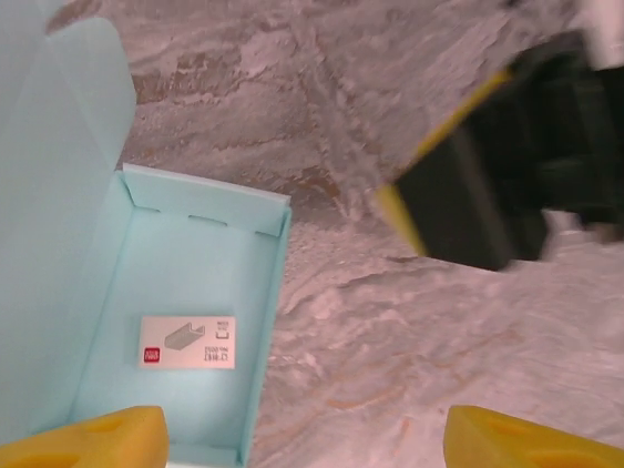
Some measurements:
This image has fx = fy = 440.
[request] 7 centimetres wide hole, the tag seen at (176, 343) pass or not
(a) Yes
(b) No
[reply] a
[request] what length is the tag seen at (176, 343)
(a) 15.5 centimetres
(b) 9.1 centimetres
(c) 3.1 centimetres
(d) 5.3 centimetres
[reply] d
[request] How far is the box seen at (63, 248) from where the picture was taken?
(a) 9.7 centimetres
(b) 20.5 centimetres
(c) 29.8 centimetres
(d) 14.1 centimetres
[reply] b
